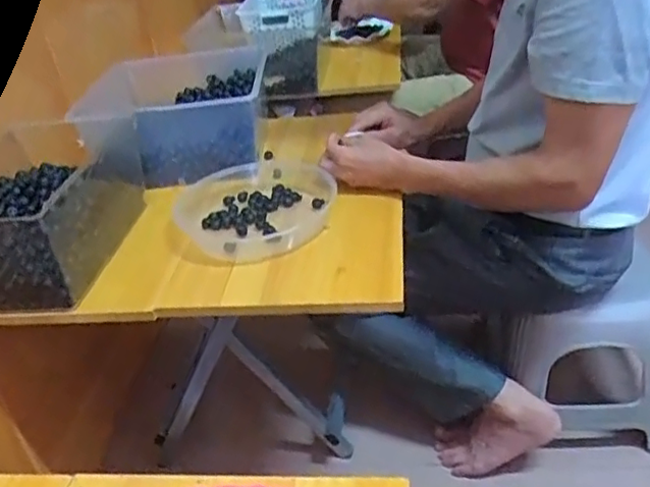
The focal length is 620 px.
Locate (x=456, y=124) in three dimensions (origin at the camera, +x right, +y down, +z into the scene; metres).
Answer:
(0.222, -0.200, 1.050)

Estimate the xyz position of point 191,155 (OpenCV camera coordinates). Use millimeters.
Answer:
(-217, -143, 1012)

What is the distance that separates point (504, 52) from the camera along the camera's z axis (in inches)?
32.74

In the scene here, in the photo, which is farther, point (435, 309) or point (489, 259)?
point (435, 309)

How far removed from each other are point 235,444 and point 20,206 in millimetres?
742

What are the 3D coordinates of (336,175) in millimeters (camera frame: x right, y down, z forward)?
(18, -102, 937)

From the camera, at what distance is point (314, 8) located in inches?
62.60

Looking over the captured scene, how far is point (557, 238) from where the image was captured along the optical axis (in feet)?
2.89

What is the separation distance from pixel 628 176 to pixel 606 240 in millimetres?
97

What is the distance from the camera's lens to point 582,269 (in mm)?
894

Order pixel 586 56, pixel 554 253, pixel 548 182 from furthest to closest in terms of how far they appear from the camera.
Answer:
pixel 554 253 → pixel 548 182 → pixel 586 56

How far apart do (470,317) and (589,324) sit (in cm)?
18.3

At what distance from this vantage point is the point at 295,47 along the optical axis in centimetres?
156.1

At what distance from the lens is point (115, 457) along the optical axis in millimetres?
1228

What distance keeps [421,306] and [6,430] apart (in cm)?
66.4

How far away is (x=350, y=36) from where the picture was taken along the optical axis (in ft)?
5.24

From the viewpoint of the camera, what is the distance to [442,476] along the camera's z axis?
1.09 m

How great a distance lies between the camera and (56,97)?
106.3 centimetres

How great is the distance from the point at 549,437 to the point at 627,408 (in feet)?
0.46

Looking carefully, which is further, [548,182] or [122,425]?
[122,425]

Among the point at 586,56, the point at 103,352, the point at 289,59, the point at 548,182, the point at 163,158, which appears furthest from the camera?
the point at 289,59

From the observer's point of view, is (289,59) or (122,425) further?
(289,59)

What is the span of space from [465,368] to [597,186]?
384 millimetres
